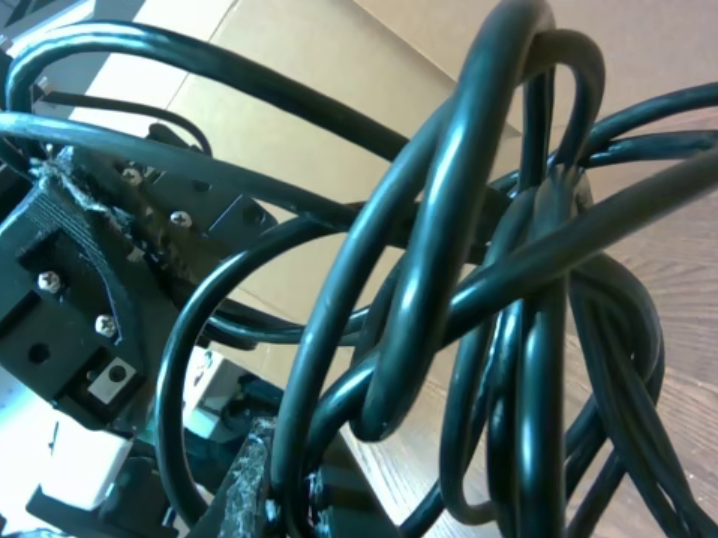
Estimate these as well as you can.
Q: What depth would a depth sensor at the camera report for point (699,53), in cm?
A: Roughly 65.0 centimeters
Q: Could you estimate how far point (143,366) is from the camera, in cm?
A: Roughly 14.1 centimeters
Q: In the actual world, point (6,26) is how far from point (714,110), in cm?
A: Roughly 380.4 centimeters
Q: Estimate the distance from the camera to point (6,26). Measure in cm.
A: Roughly 292.0 centimeters
Q: Looking at this photo, is point (714,110) or point (246,161) farther from where the picture was taken?
A: Point (246,161)
Q: What's the z-distance of point (267,295) from the camera, in cm?
A: Roughly 107.1 centimeters
Q: Camera distance of point (266,280), in cm?
A: Roughly 106.6 centimeters
Q: From point (267,295), how far is point (266,280), in cm?
A: Roughly 3.4 centimeters
